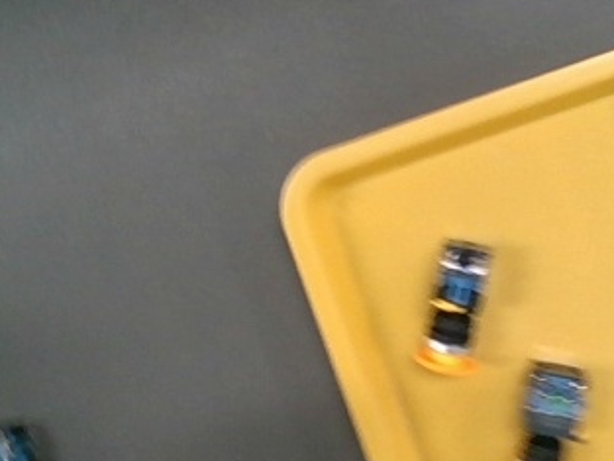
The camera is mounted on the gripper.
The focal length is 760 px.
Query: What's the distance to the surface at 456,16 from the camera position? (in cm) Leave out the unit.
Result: 46.3
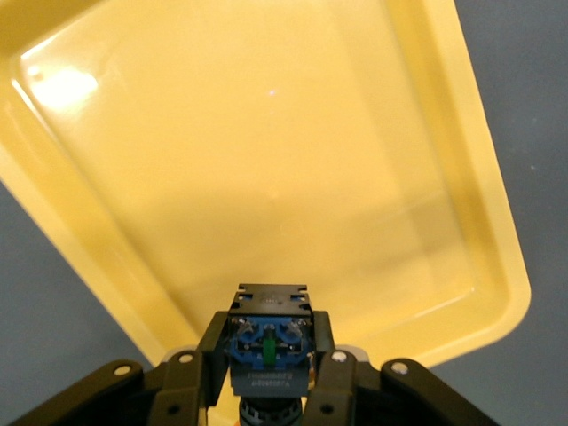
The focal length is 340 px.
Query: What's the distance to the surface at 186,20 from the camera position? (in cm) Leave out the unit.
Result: 19.9
